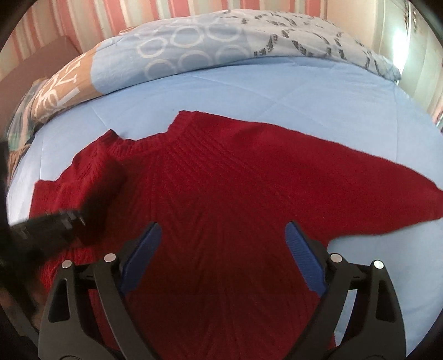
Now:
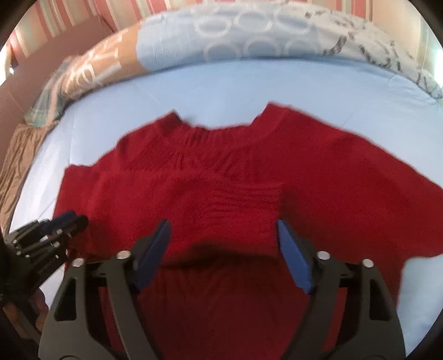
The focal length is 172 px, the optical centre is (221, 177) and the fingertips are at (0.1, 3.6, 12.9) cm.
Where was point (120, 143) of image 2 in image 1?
[75, 160]
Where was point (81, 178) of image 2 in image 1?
[47, 190]
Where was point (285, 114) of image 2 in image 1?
[192, 118]
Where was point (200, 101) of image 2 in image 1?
[134, 118]
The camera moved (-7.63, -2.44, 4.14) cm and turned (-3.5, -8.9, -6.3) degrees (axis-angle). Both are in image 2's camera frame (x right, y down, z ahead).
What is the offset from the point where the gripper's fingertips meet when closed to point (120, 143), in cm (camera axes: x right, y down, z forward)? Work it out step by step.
Match in image 1: (75, 160)
Lens distortion: too large to triangulate
Estimated depth ≈ 24.0 cm
Right of the camera ≈ -16.4 cm
Down from the camera ≈ -5.4 cm
Offset = (right, down, depth) - fingertips = (-16.4, -5.4, 24.0) - (0.1, 3.6, 12.9) = (-16.5, -9.0, 11.1) cm
Between the fingers? no
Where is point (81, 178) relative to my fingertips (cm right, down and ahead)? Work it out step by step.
Match in image 1: (47, 190)
Lens distortion: too large to triangulate
Estimated depth ≈ 22.1 cm
Right of the camera ≈ -24.0 cm
Down from the camera ≈ 0.2 cm
Offset = (right, down, depth) - fingertips = (-24.0, 0.2, 22.1) - (0.1, 3.6, 12.9) = (-24.1, -3.4, 9.2) cm
Between the fingers? no
